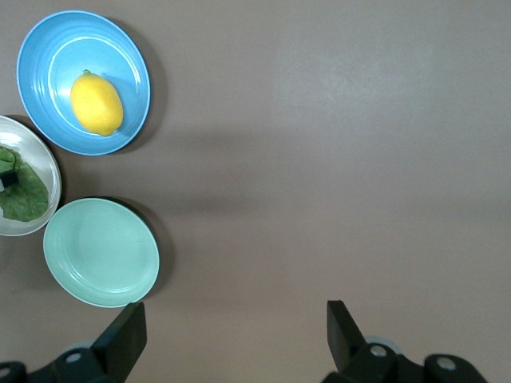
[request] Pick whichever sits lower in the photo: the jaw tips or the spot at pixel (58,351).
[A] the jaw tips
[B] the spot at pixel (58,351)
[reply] B
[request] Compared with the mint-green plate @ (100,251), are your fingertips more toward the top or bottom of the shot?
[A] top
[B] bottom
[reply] B
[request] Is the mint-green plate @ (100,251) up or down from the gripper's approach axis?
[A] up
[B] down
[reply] B
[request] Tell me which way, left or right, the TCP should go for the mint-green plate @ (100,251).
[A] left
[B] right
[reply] A
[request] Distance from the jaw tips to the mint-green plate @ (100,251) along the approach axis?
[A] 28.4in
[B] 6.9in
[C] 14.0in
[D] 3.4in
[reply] C
